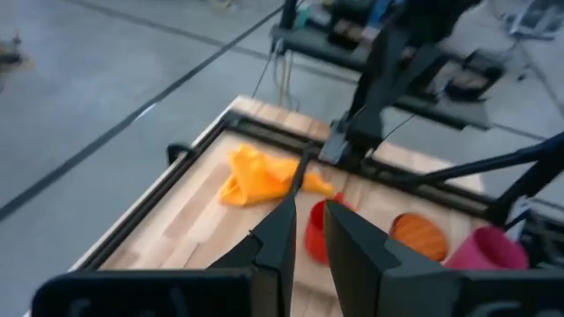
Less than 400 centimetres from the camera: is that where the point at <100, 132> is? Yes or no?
Yes.
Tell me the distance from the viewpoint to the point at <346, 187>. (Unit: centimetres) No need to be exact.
69 centimetres.
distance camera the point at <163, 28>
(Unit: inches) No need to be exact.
133 inches.
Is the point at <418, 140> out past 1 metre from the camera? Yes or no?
Yes.
